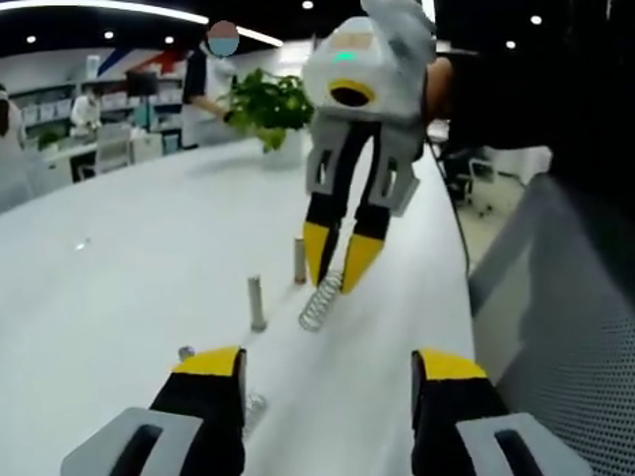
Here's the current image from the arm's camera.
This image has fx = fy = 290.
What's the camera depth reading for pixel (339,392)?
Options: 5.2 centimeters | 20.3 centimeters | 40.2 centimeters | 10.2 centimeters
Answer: 20.3 centimeters
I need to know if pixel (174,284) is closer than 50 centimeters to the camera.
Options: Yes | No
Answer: Yes
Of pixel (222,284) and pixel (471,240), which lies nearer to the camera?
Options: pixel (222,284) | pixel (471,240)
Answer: pixel (222,284)
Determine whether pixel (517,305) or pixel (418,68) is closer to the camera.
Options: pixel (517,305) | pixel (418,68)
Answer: pixel (418,68)
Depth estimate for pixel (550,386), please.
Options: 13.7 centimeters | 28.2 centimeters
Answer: 13.7 centimeters
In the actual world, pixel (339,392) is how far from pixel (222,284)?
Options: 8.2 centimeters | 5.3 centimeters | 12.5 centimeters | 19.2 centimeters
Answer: 19.2 centimeters
